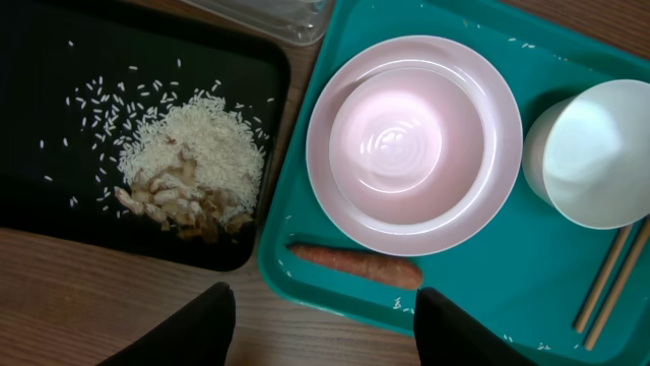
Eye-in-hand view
the carrot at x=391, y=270 left or right of hand:
right
the black tray at x=123, y=36 offset left or right of the jaws:
left by 0.17 m
nearest fingertip candidate the pink-white plate at x=428, y=188 vs the teal tray at x=515, y=275:
the pink-white plate
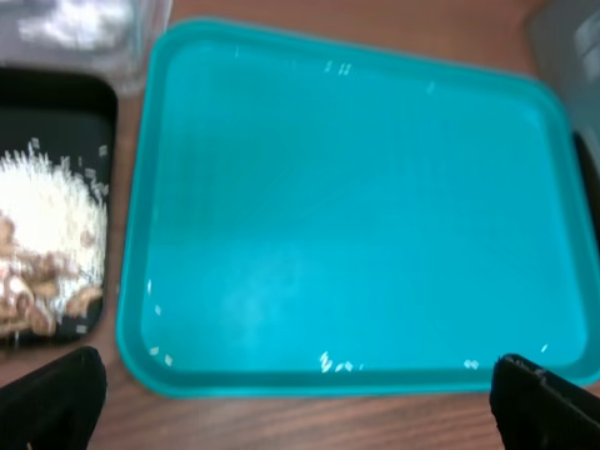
the teal tray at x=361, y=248 left or right of hand:
right
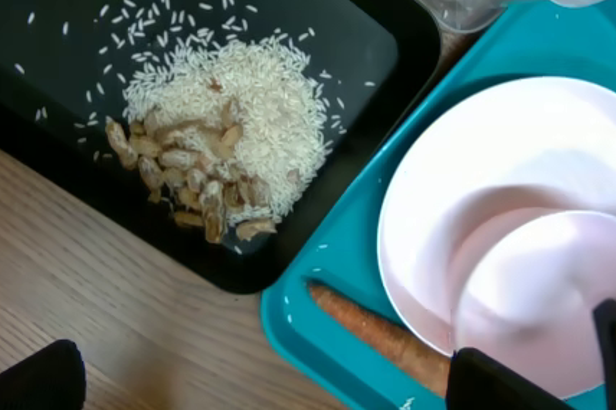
the teal tray at x=613, y=43 left or right of hand:
right
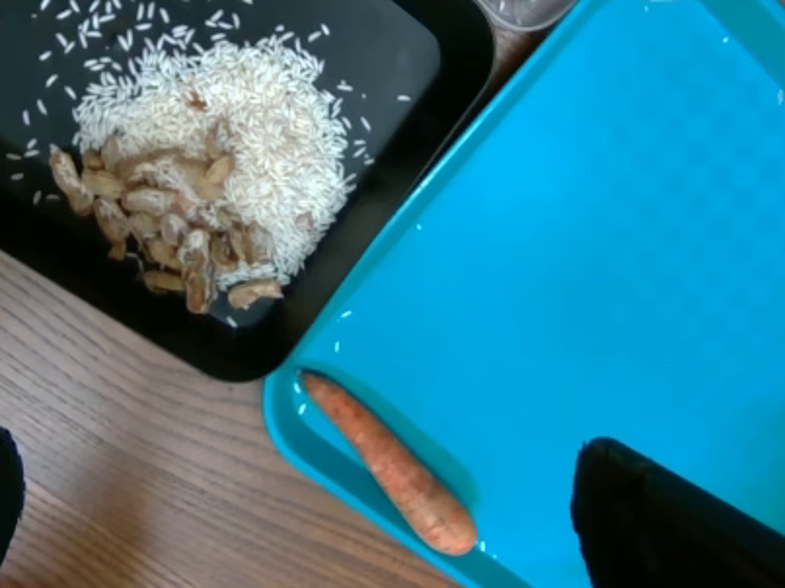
the carrot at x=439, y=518 left or right of hand:
right
